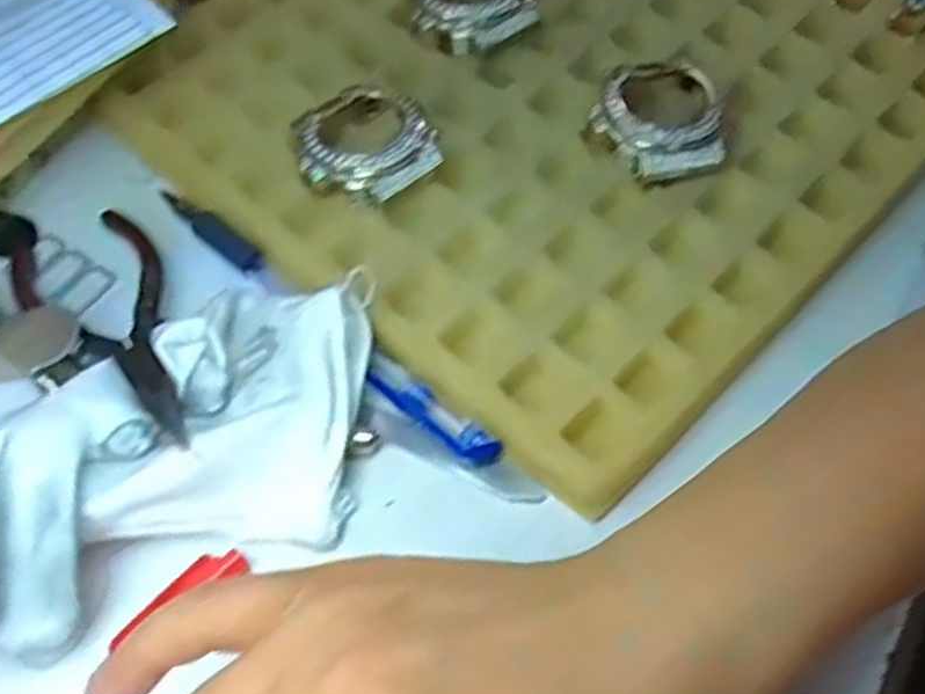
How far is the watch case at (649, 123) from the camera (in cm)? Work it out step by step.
Opposite edges: (588, 124), (723, 124)
Physical size parallel to the image plane ≈ 4.7 cm
Size in the image = 723 - 588 = 135 px
Focal length ≈ 870 px
Depth = focal length * physical size / size in the image = 870 * 4.7 / 135 = 30.3 cm
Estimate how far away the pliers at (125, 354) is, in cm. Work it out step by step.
Opposite edges: (0, 226), (185, 426)
Physical size parallel to the image plane ≈ 9.3 cm
Size in the image = sqrt((185 - 0)^2 + (426 - 226)^2) = 272 px
Depth = focal length * physical size / size in the image = 870 * 9.3 / 272 = 29.7 cm
